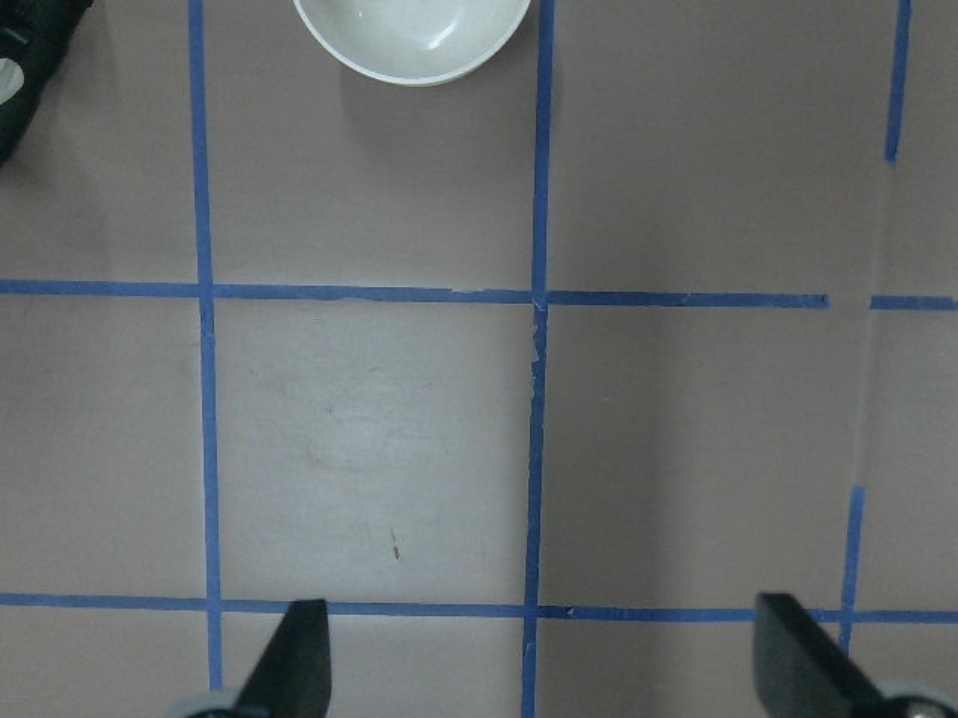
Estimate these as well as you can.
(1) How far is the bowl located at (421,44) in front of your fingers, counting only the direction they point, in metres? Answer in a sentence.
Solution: In the gripper's forward direction, the gap from the tips to the bowl located at (421,44) measures 0.341 m.
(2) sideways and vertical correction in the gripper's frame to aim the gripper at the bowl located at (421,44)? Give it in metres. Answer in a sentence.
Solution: To center the bowl located at (421,44) on the tool axis, the gripper moves 0.057 m left and 0.237 m up.
